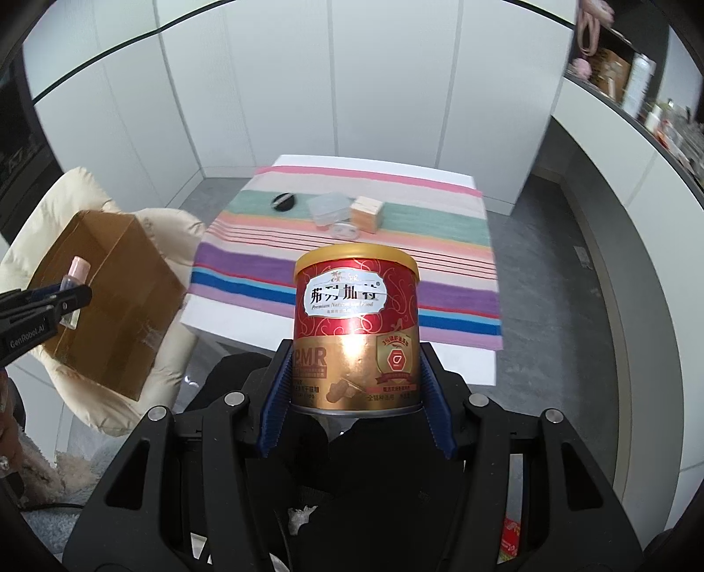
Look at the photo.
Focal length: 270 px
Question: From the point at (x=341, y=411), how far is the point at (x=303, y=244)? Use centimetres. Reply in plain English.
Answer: Estimated: 45.0 centimeters.

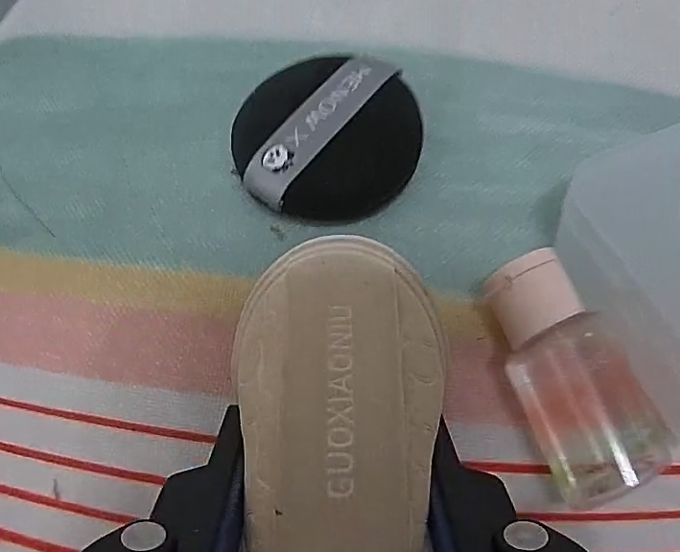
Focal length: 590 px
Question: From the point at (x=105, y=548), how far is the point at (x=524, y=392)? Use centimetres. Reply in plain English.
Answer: Estimated: 10.2 centimeters.

